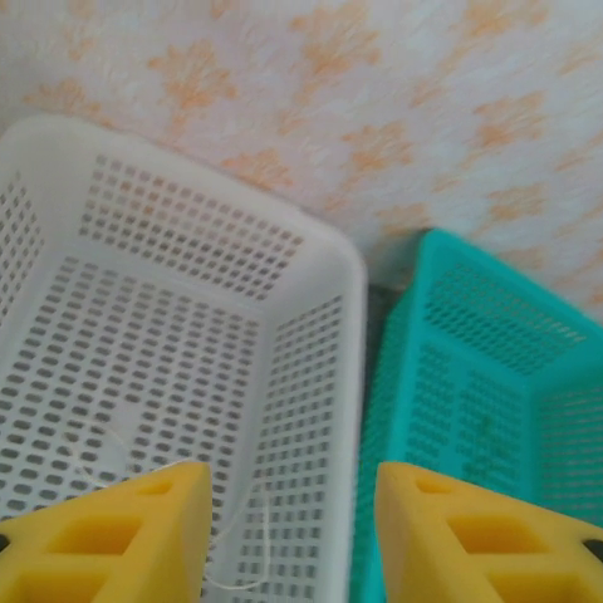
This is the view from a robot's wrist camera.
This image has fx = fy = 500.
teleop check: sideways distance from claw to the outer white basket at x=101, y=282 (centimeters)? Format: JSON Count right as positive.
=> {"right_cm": -15.5}
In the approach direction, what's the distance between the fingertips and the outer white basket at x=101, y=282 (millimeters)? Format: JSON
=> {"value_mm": 292}
